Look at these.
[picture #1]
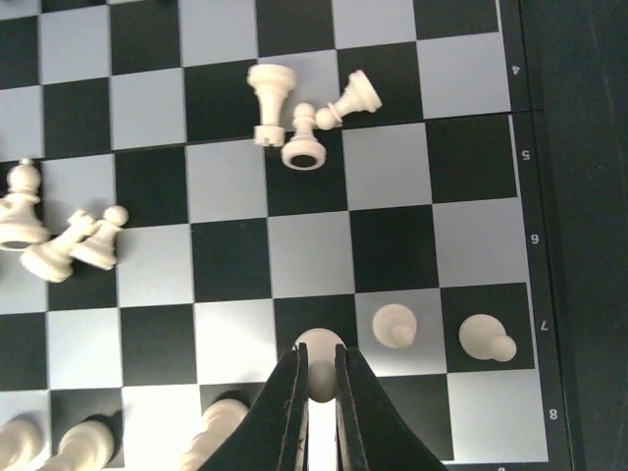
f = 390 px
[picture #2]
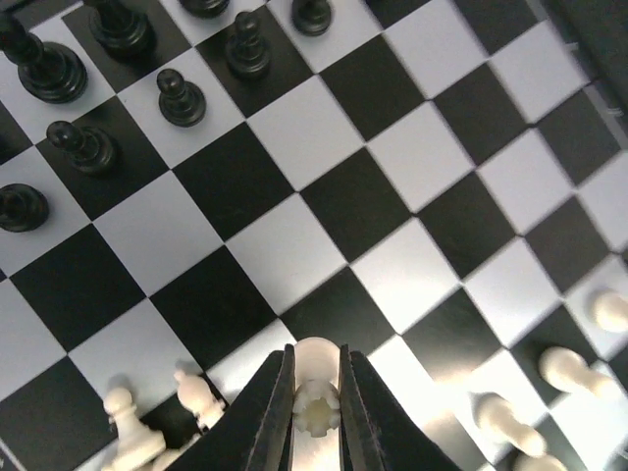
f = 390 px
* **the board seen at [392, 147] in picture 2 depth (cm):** 15
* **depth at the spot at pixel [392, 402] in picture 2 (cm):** 6
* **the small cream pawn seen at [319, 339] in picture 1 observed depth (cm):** 11
